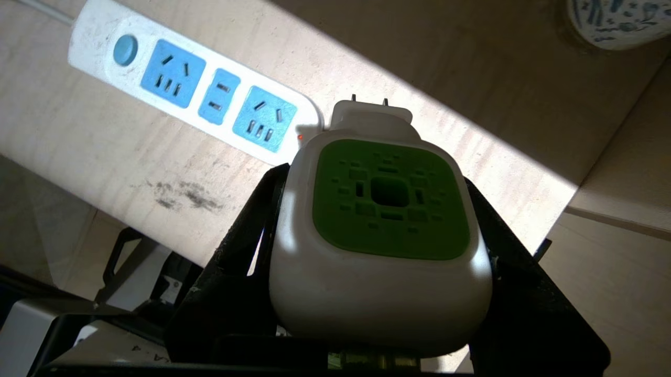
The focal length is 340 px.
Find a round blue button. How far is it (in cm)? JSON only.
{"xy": [127, 43], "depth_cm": 21.3}
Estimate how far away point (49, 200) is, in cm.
102.8
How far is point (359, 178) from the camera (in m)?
0.086
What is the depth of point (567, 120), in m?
0.243
